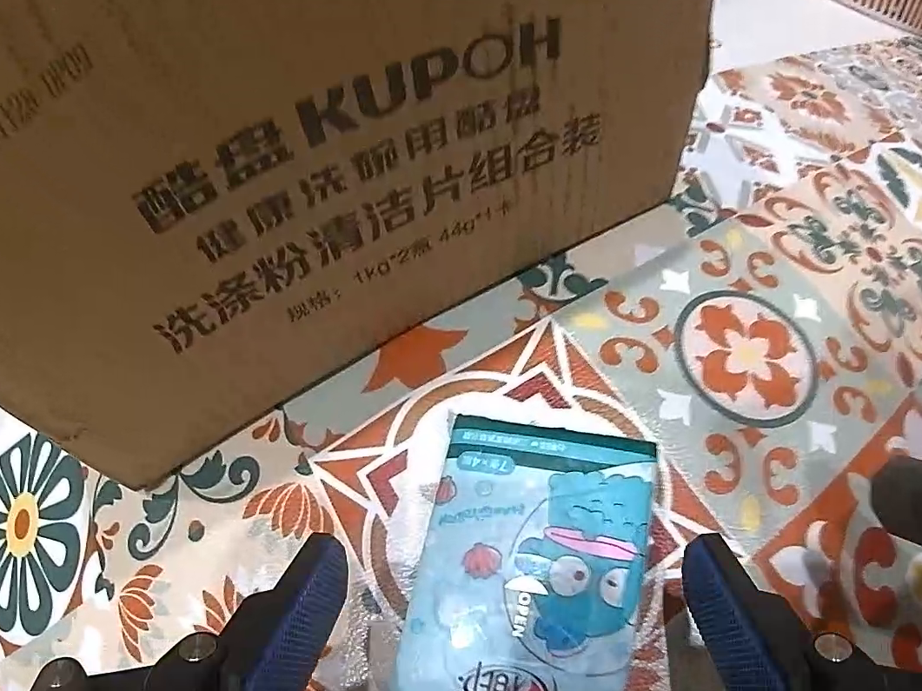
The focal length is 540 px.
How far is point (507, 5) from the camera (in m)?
0.094
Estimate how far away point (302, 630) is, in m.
0.090
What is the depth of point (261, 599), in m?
0.087
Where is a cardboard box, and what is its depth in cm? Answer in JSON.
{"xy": [344, 74], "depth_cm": 8.9}
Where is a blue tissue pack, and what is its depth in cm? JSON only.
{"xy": [527, 580], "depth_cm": 11.0}
